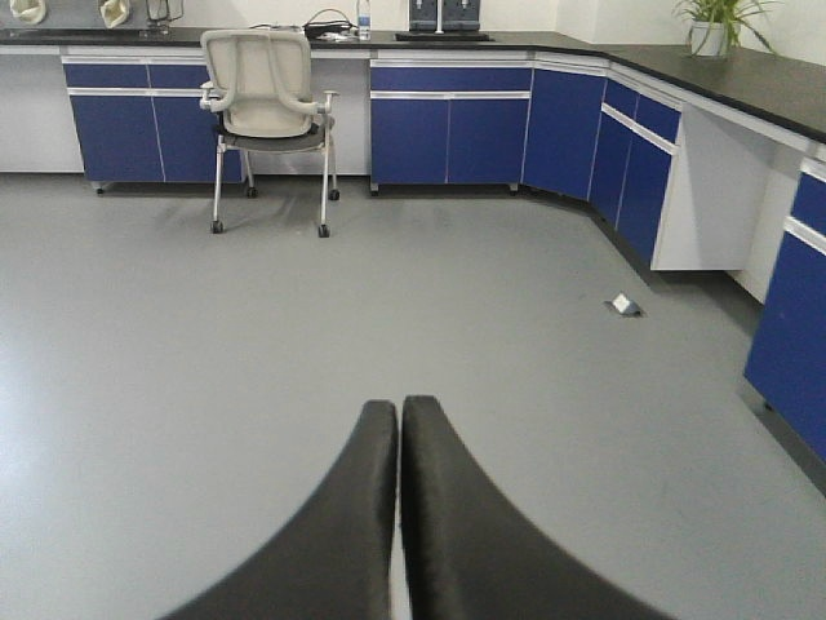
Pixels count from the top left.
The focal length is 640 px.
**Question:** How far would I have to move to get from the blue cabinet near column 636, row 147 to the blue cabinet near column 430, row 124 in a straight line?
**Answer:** The distance is about 1039 mm.

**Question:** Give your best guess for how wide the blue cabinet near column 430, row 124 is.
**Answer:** About 754 mm.

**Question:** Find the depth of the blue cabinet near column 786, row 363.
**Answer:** Close to 1541 mm.

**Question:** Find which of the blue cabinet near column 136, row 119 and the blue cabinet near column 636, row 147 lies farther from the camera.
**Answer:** My answer is the blue cabinet near column 136, row 119.

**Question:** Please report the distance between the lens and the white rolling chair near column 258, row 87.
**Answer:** Estimated at 2575 mm.

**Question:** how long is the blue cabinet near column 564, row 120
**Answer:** I make the blue cabinet near column 564, row 120 about 560 mm.

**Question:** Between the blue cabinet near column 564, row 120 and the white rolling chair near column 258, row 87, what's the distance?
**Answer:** I get 1399 mm.

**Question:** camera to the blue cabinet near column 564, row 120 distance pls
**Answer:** Roughly 2989 mm.

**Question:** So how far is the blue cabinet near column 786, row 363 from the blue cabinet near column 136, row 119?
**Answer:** Straight line: 2844 mm.

